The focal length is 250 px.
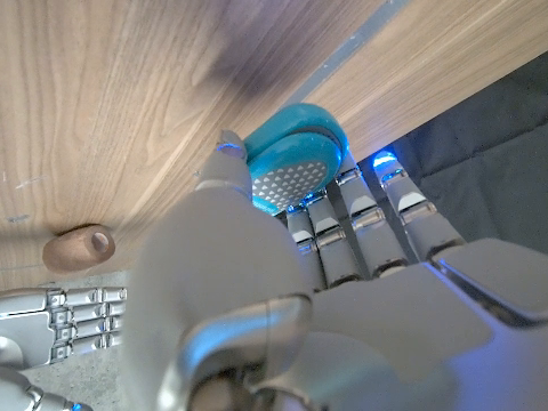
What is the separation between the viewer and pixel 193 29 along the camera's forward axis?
6.84 inches

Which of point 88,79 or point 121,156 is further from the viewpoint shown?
point 121,156

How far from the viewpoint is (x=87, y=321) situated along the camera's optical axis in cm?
37.2

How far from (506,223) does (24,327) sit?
73.7 cm

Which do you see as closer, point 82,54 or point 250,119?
point 82,54

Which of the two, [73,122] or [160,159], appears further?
[160,159]

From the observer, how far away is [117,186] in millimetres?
332

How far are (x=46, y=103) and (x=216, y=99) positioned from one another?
0.124 metres

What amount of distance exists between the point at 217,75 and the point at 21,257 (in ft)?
1.677

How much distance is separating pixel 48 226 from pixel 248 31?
1.302 ft

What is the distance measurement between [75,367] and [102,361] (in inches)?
2.40

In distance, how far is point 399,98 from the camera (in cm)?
32.6

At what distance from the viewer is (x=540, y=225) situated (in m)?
0.399

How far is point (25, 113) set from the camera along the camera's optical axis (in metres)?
0.198

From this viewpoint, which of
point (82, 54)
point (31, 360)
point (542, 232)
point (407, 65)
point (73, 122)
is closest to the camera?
point (82, 54)

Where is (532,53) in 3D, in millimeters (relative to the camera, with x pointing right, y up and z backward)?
(325, 175, -315)

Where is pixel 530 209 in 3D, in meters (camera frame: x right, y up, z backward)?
(0.425, -0.007, -0.405)

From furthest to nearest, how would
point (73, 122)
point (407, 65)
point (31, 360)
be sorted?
point (31, 360) > point (407, 65) > point (73, 122)

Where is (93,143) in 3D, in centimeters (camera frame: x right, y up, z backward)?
(-17.0, 5.3, -24.7)

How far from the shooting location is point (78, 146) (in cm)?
24.6

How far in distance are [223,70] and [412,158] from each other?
0.433 m

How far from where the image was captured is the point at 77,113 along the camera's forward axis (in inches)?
8.28

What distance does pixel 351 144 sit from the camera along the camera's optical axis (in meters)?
0.416
